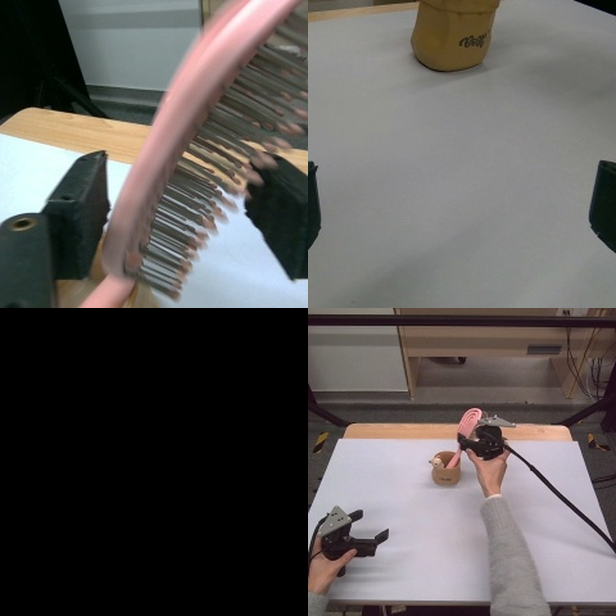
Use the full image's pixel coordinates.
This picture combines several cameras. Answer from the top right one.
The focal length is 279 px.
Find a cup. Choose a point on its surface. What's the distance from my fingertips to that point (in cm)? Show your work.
Where the fingertips would meet: at (450, 169), depth ≈ 11.2 cm
Cup: at (451, 39), depth ≈ 26.4 cm
Ahead = object depth - fingertip depth = 26.4 - 11.2 = 15.2 cm
Right of the fingertips ≈ 1.5 cm
Down from the fingertips ≈ -11.6 cm
Distance = sqrt(ahead^2 + right^2 + down^2) = sqrt(15.2^2 + 1.5^2 + (-11.6)^2) = 19.2 cm
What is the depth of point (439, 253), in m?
0.145
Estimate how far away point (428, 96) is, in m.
0.254
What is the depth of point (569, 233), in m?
0.163
